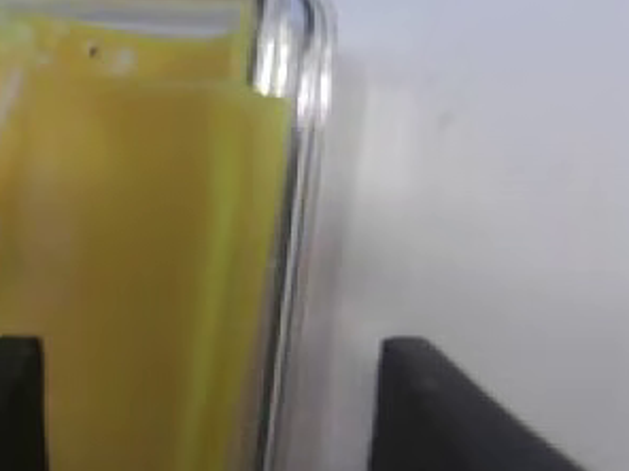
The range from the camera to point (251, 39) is fourteen centimetres.
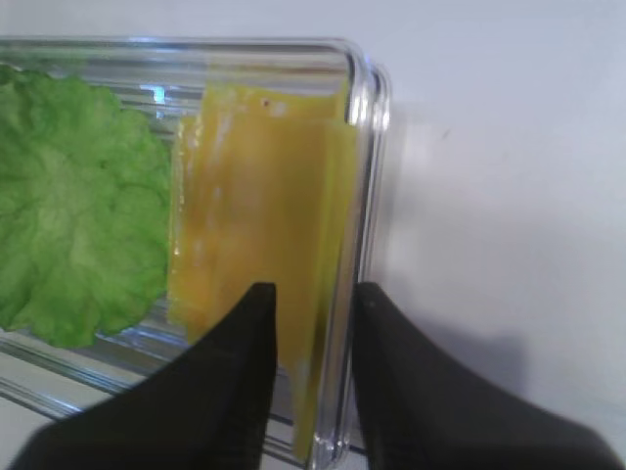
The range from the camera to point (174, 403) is six centimetres.
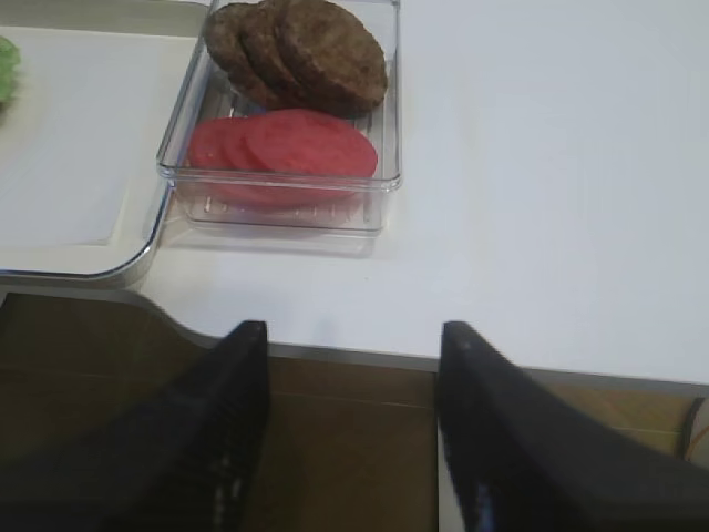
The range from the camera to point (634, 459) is six centimetres.
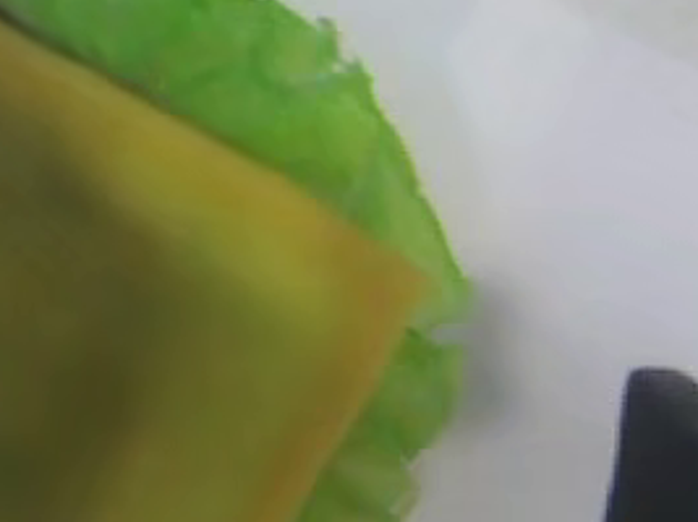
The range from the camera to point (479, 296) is nineteen centimetres.
